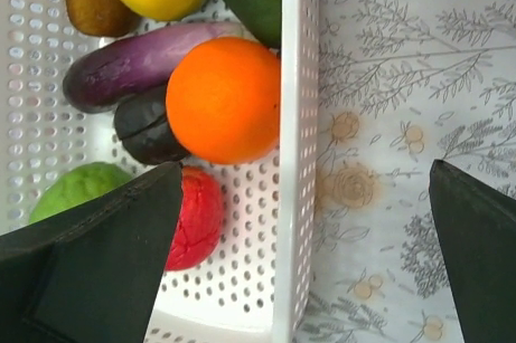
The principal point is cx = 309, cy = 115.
Locate the kiwi relative to the gripper fingertips. Express the answer as x, y, z in inches on the camera axes x right, y down, z forward.
(-5.8, -3.6, 6.2)
Estimate where the eggplant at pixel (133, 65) is relative to the camera in 3D, returning x, y, z in inches with axes x right, y down, z forward.
(-4.6, -1.3, 11.6)
